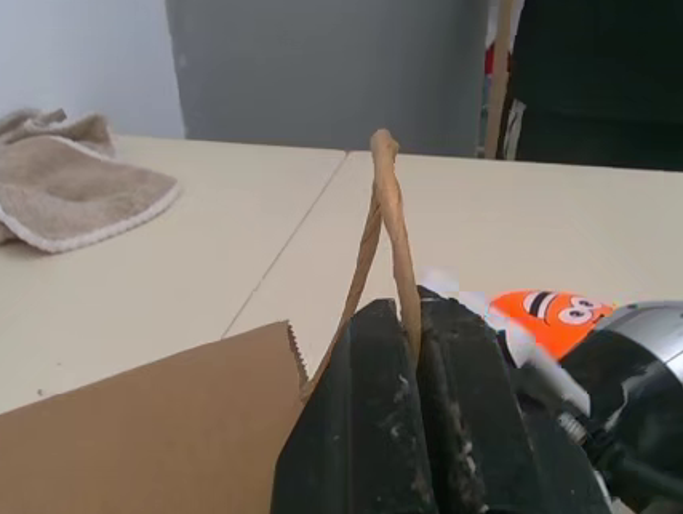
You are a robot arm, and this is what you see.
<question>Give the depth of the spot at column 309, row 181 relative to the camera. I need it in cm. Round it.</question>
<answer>Roughly 65 cm from the viewpoint.</answer>
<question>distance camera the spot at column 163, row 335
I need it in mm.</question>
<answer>I'd estimate 441 mm.</answer>
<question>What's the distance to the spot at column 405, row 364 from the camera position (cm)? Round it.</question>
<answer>It's 7 cm away.</answer>
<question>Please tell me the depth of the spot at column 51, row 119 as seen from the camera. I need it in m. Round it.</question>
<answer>Depth: 0.70 m.</answer>
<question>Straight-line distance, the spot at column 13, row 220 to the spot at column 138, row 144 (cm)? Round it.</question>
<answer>About 24 cm apart.</answer>
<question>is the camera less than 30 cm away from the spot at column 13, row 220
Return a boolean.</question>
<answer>false</answer>
